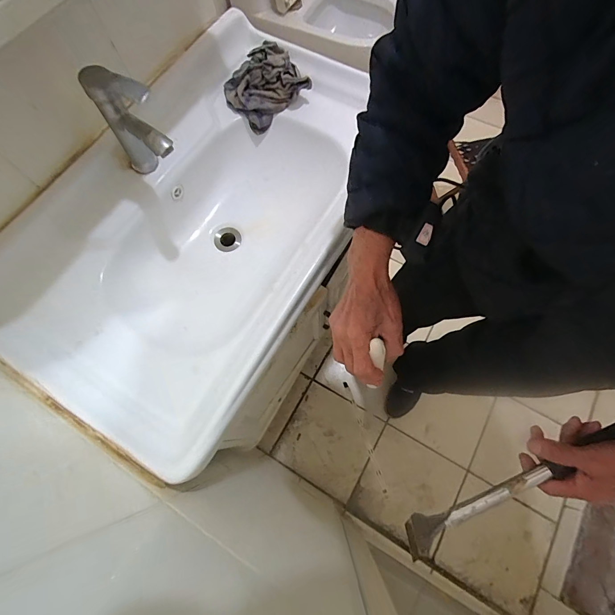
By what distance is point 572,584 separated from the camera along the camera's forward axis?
3.167 ft

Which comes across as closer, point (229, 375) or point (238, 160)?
point (229, 375)

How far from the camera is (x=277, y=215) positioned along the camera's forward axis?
0.791 m

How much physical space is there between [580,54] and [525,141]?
65 millimetres

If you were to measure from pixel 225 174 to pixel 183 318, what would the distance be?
12.60 inches

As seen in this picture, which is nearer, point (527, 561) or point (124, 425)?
point (124, 425)

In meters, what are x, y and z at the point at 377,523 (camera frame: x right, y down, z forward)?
(0.225, 0.691, 1.088)

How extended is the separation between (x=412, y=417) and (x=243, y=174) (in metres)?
0.972

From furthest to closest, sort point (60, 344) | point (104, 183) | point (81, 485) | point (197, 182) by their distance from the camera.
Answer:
point (197, 182) > point (104, 183) > point (60, 344) > point (81, 485)

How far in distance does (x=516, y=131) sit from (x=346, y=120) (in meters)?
0.581

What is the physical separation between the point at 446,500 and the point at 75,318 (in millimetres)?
1173

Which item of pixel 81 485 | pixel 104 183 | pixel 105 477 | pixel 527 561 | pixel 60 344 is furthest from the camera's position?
pixel 527 561

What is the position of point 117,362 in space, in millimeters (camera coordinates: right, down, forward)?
(-300, 88, 537)

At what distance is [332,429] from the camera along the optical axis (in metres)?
1.200

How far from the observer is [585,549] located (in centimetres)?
99.5

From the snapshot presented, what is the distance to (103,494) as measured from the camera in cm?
34.6

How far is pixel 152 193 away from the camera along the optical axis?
64.6 centimetres

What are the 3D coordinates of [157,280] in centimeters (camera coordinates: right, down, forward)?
(-28.8, -5.2, 65.5)

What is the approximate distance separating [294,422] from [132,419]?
78.8 cm

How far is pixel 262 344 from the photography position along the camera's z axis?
503 millimetres

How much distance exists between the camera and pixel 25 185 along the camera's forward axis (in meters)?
0.539

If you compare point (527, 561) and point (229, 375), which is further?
point (527, 561)

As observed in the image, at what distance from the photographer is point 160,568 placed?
0.293 metres
